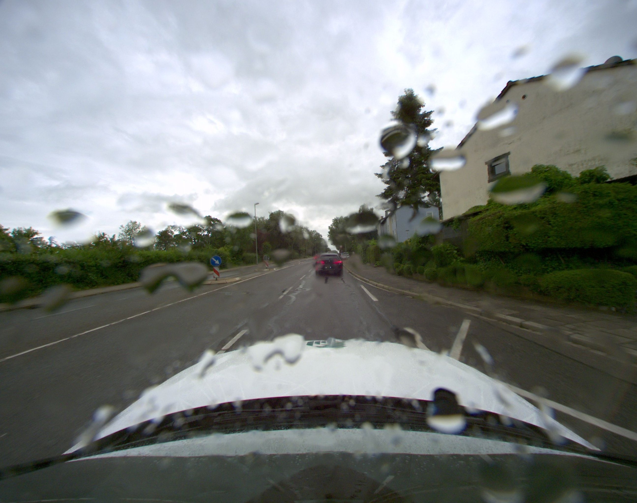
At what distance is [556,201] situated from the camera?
6.19m

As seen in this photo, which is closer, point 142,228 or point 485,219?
point 485,219

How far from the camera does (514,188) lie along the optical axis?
8.32 metres

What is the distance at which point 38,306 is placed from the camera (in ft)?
30.5

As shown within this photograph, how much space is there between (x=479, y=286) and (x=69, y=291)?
1902 cm

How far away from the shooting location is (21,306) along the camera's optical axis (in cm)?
889

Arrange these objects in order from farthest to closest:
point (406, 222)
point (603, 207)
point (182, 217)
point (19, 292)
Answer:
1. point (182, 217)
2. point (406, 222)
3. point (19, 292)
4. point (603, 207)

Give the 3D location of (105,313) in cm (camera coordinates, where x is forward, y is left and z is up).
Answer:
(669, 609, -175)

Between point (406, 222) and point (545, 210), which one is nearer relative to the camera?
point (545, 210)

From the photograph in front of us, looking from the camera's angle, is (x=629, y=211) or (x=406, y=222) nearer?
(x=629, y=211)

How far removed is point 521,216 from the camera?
6670 millimetres

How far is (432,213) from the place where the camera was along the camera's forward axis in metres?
46.9

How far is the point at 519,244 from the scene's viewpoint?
6.64 m

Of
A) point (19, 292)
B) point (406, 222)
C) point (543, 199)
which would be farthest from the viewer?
point (406, 222)

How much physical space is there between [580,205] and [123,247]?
2177cm

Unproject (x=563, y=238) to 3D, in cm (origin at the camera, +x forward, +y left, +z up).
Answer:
(580, -586, 29)

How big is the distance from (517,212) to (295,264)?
2834cm

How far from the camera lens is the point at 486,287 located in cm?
778

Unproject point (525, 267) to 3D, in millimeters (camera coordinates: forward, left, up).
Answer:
(6982, -5942, -504)

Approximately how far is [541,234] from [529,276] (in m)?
1.17

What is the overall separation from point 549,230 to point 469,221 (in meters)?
2.55

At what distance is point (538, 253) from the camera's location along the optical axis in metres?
6.93

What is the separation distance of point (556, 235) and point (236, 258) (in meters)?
35.5
